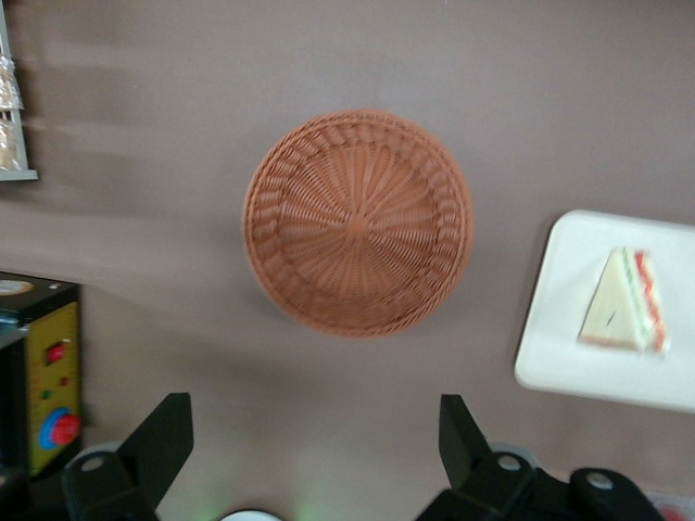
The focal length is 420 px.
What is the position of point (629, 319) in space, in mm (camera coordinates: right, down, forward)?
(372, 71, 558)

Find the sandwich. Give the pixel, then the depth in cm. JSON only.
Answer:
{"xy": [624, 315], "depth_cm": 57.6}

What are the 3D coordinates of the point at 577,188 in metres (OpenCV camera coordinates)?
(0.307, -0.105, 0.567)

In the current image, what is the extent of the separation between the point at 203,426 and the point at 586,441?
2.007ft

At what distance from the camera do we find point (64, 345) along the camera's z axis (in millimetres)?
607

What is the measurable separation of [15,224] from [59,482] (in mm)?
661

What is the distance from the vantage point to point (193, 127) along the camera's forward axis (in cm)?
56.6

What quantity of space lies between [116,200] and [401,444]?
0.57 metres

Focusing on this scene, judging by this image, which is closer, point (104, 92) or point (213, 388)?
point (104, 92)

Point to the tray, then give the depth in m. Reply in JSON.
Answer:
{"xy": [565, 327], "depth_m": 0.614}

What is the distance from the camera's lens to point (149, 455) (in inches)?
4.58

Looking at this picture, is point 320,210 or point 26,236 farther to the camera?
point 26,236

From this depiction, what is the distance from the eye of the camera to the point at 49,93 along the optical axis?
22.13 inches

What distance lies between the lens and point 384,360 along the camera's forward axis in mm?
640

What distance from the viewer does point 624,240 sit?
58.1 cm

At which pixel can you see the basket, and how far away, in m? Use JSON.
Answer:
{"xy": [358, 223], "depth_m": 0.573}

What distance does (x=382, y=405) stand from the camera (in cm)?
65.8

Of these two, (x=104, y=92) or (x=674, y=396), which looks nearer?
(x=104, y=92)

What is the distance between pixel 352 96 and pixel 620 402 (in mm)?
604

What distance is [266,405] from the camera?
666 millimetres
